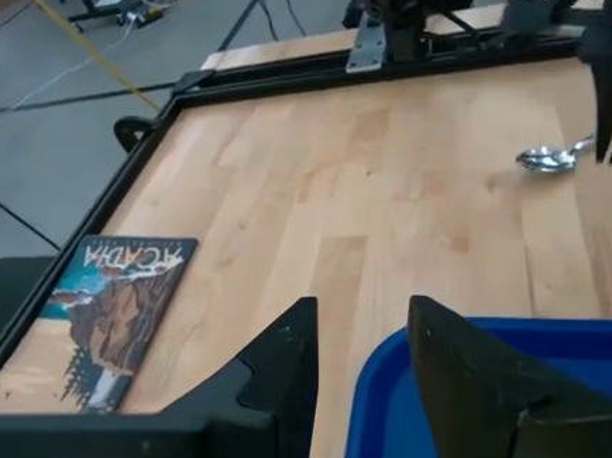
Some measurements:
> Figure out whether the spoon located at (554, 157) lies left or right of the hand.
right
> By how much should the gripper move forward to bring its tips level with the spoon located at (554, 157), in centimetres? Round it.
35
